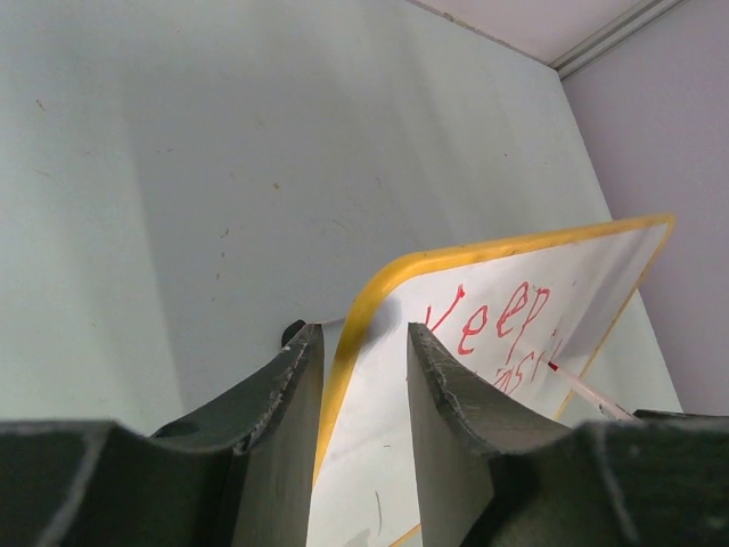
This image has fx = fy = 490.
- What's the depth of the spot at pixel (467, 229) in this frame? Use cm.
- Its depth is about 48.5 centimetres.
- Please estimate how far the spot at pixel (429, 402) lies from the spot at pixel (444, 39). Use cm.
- Best guess: 58.0 centimetres.
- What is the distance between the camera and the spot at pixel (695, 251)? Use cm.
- It's roughly 68.8 centimetres from the lens.
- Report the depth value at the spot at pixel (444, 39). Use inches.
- I'd say 22.8 inches.
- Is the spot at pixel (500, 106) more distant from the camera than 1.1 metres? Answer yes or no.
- no
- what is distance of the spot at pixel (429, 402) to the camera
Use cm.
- It's roughly 9.0 centimetres from the lens.
